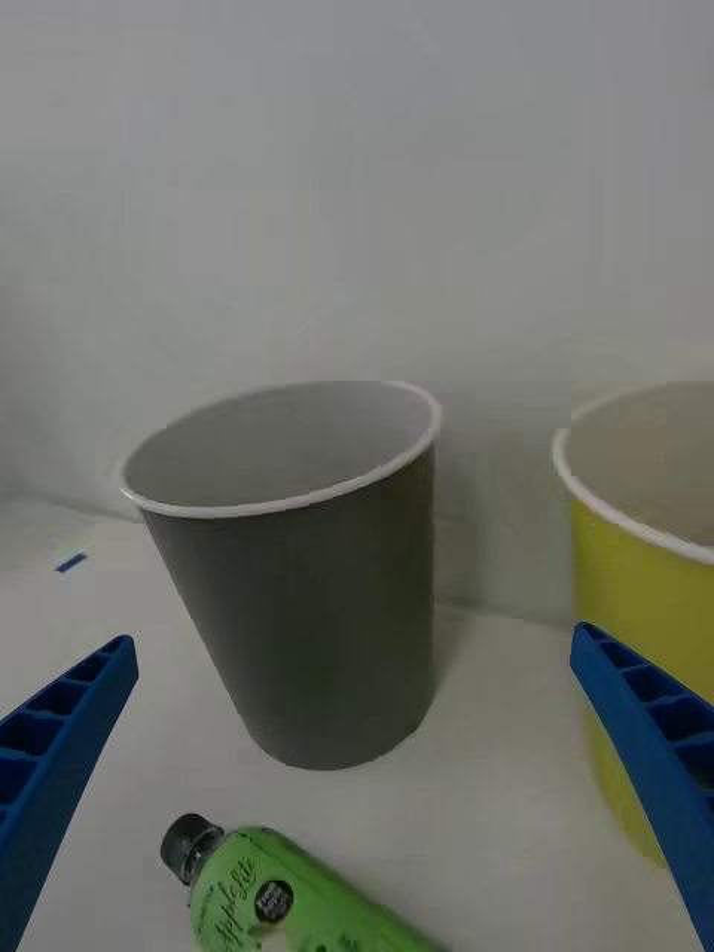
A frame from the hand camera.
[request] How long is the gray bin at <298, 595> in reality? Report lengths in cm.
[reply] 27.8 cm
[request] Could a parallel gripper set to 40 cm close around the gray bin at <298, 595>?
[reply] yes
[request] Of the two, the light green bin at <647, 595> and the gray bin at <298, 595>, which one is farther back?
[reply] the gray bin
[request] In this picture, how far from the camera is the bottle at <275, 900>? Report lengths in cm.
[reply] 27.6 cm
